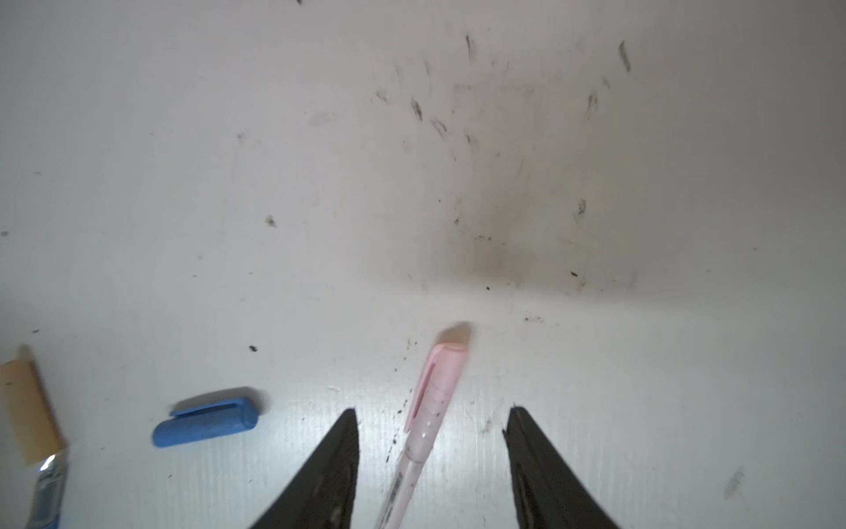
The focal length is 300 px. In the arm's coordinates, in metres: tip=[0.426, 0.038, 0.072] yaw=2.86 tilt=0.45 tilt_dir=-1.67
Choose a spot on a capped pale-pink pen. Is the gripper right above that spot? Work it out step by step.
Capped pale-pink pen: at (435, 402)
Spot straight below the gripper: (439, 358)
Offset right in the picture ≈ -0.003 m
Offset up in the picture ≈ -0.022 m
Picture right, in the arm's axes = (cos(yaw), sin(yaw)) = (cos(2.86), sin(2.86)) = (-0.961, 0.278)
Picture up, in the arm's axes = (-sin(yaw), cos(yaw)) = (-0.278, -0.961)
Move = offset right * picture right + offset up * picture up = -0.003 * (-0.961, 0.278) + (-0.022) * (-0.278, -0.961) = (0.009, 0.020) m
Target = tip + move = (0.426, 0.038) + (0.009, 0.020) = (0.435, 0.058) m
Distance to move = sqrt(0.009^2 + 0.020^2) = 0.022 m
Lined up (within 0.02 m)? 0.022 >= 0.02, so no
